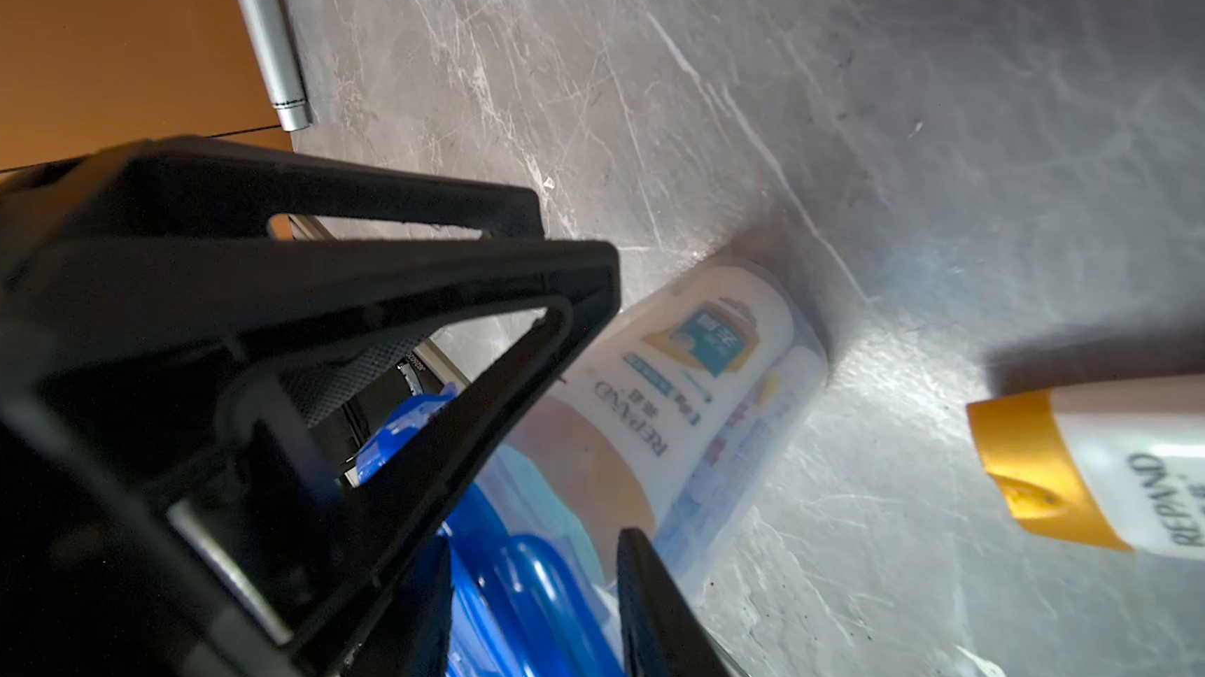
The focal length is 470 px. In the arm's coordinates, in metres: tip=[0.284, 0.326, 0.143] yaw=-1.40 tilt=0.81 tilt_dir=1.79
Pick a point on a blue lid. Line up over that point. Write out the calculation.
Blue lid: pixel (518, 590)
Spot straight below the gripper: (558, 536)
Error right in the image ≈ 0.001 m
Error up in the image ≈ -0.001 m
Image right, in the arm's axes = (cos(yaw), sin(yaw)) = (cos(-1.40), sin(-1.40)) = (0.170, -0.985)
Image up, in the arm's axes = (-sin(yaw), cos(yaw)) = (0.985, 0.170)
Move = error right × image right + error up × image up = 0.001 × (0.170, -0.985) + (-0.001) × (0.985, 0.170) = (-0.001, -0.001) m
Goal = tip + move = (0.284, 0.326) + (-0.001, -0.001) = (0.283, 0.325) m
Length of the move = √((-0.001)² + (-0.001)²) = 0.001 m
Lined up already (within 0.02 m)? 0.001 < 0.02, so yes
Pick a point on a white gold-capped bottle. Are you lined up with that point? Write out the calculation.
White gold-capped bottle: pixel (679, 373)
Spot straight below the gripper: (558, 536)
Error right in the image ≈ -0.008 m (measured in the arm's xy plane; from this camera angle, the point appears right of the landing spot)
Error up in the image ≈ 0.005 m
Image right, in the arm's axes = (cos(yaw), sin(yaw)) = (cos(-1.40), sin(-1.40)) = (0.170, -0.985)
Image up, in the arm's axes = (-sin(yaw), cos(yaw)) = (0.985, 0.170)
Move = error right × image right + error up × image up = -0.008 × (0.170, -0.985) + 0.005 × (0.985, 0.170) = (0.004, 0.009) m
Goal = tip + move = (0.284, 0.326) + (0.004, 0.009) = (0.288, 0.335) m
Length of the move = √(0.004² + 0.009²) = 0.010 m
Lined up (within 0.02 m)? 0.010 < 0.02, so yes
